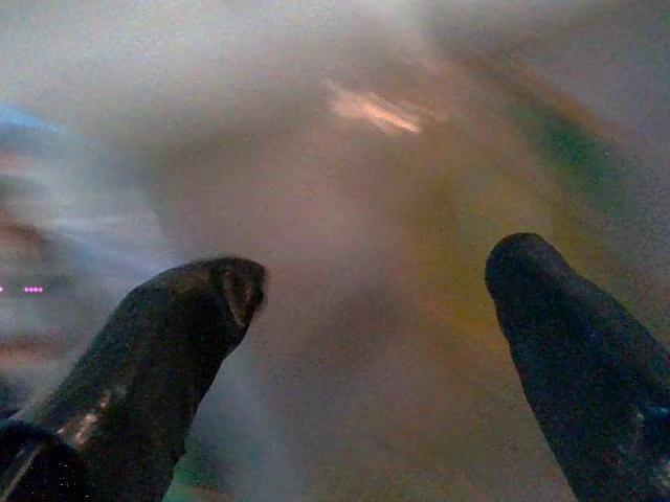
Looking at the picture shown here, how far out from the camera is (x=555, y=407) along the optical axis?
0.075 meters

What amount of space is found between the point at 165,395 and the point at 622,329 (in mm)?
72

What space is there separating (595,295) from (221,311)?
0.068 metres

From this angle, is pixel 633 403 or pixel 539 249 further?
pixel 539 249

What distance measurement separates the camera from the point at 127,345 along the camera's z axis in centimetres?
6.4

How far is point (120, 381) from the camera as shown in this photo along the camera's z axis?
6.0 centimetres

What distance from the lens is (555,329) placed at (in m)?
0.074

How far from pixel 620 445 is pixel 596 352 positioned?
0.52 inches

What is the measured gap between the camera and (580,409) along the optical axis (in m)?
0.068

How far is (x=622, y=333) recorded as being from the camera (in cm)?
6.4

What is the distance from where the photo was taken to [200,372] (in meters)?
0.079

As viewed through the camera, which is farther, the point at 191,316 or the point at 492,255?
the point at 492,255

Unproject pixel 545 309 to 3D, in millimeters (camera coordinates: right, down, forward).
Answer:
(39, 11, 77)

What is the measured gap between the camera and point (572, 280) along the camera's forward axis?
0.078m

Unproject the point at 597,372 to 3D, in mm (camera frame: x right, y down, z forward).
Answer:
(40, 19, 64)

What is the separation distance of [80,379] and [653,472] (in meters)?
0.081

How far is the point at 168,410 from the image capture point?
0.067m

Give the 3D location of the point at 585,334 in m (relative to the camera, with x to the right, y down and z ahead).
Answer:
(0.040, 0.014, 0.066)
